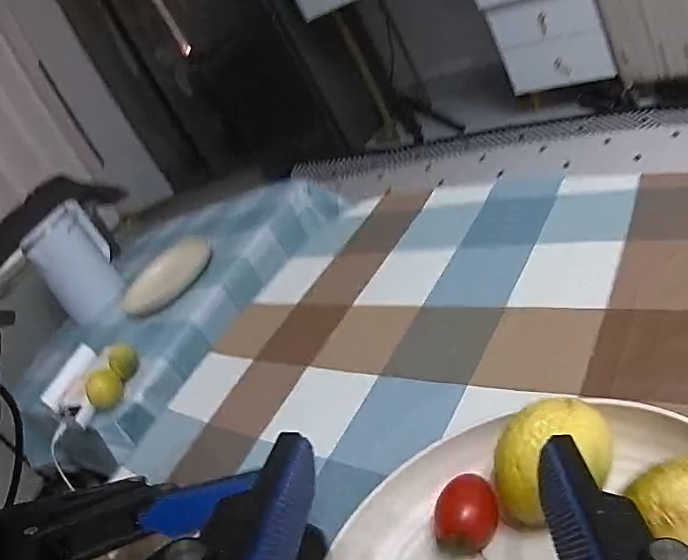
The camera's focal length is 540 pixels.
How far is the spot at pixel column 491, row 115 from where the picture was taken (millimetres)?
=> 2122 mm
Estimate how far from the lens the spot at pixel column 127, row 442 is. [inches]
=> 27.9 in
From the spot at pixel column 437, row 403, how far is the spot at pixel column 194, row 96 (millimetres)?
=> 2915 mm
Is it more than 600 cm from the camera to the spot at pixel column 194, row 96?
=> no
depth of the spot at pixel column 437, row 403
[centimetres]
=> 31.5 cm
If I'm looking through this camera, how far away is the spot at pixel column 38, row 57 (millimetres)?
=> 3089 mm
